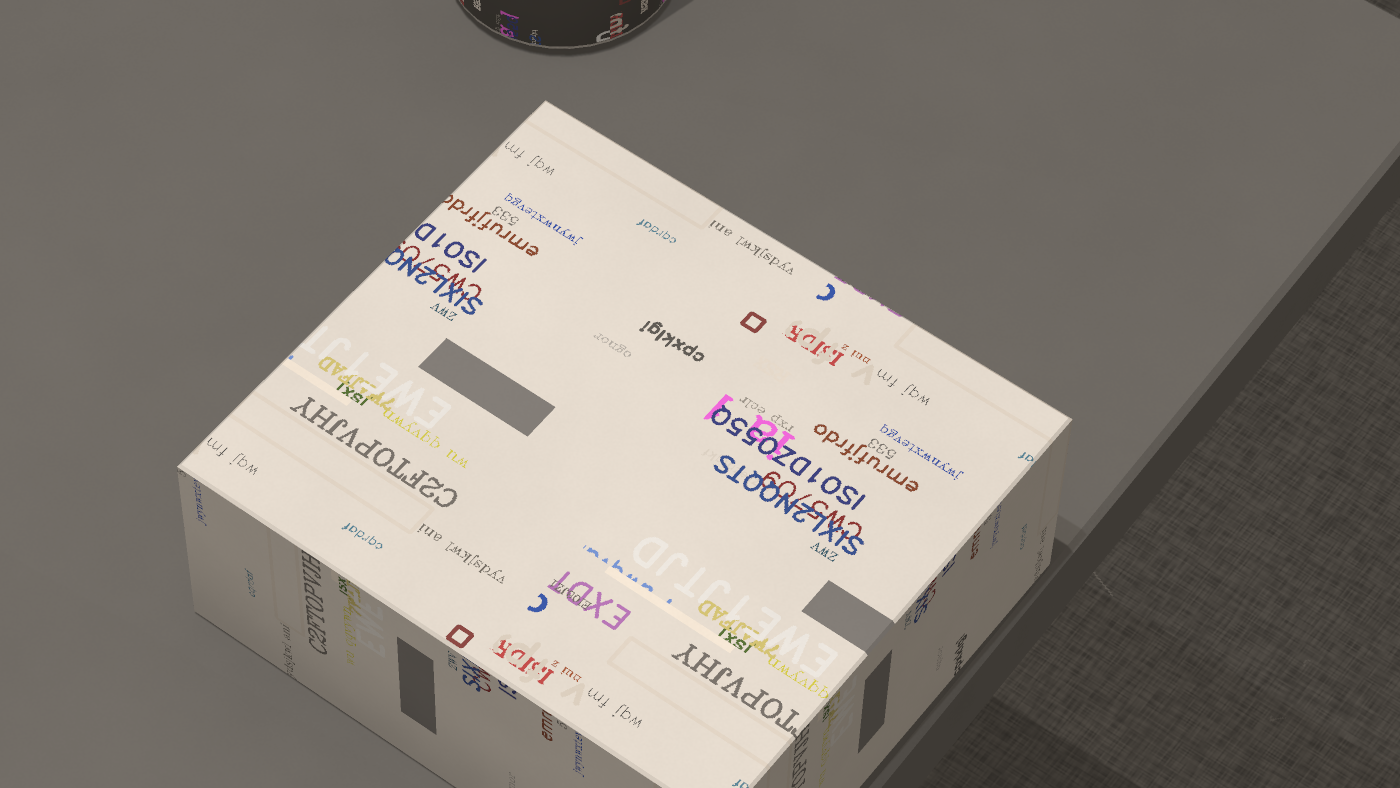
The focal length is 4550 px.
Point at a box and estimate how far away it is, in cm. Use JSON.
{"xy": [620, 493], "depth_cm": 110.7}
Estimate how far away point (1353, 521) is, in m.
2.130
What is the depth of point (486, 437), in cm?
111.6
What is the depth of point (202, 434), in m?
1.196
